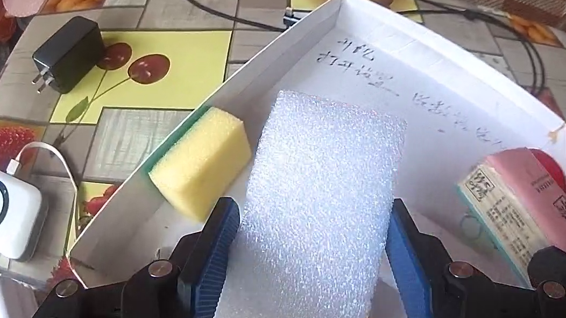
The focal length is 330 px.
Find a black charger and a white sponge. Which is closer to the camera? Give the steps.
Black charger: pixel (72, 51), depth ~ 23.2 cm
White sponge: pixel (305, 252), depth ~ 10.2 cm
Comparison: 10.2 < 23.2
Closer: white sponge
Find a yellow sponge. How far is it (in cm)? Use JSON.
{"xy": [195, 172], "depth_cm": 16.7}
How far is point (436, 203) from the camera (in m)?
0.22
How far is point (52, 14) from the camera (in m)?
0.29
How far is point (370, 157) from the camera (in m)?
0.12
